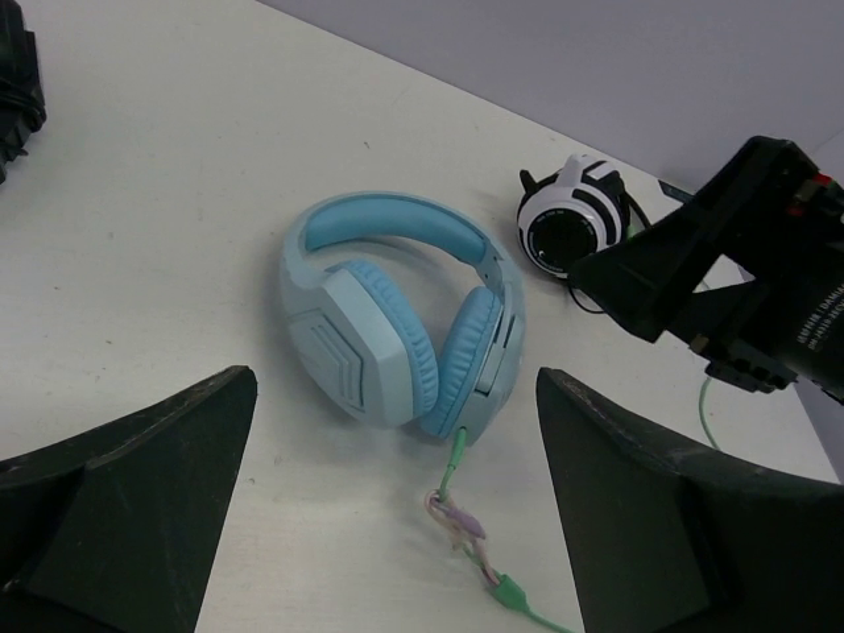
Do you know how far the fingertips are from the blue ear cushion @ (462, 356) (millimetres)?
182 millimeters
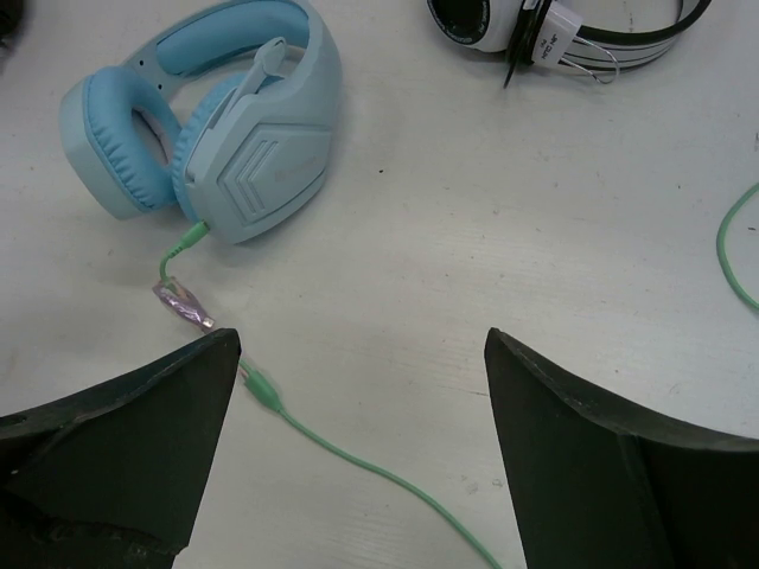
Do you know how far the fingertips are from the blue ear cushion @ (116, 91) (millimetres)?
257 millimeters
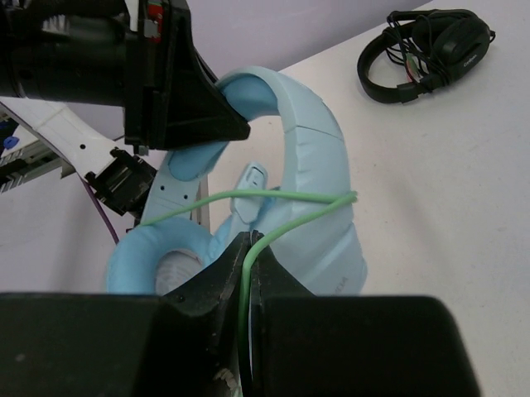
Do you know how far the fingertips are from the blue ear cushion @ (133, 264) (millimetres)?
102 millimeters
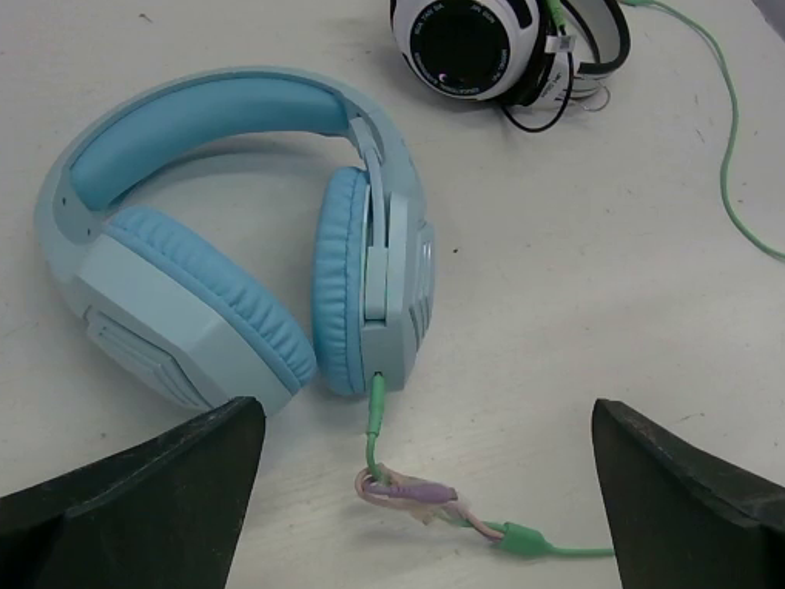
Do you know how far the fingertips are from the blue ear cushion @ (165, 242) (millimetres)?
144 millimeters
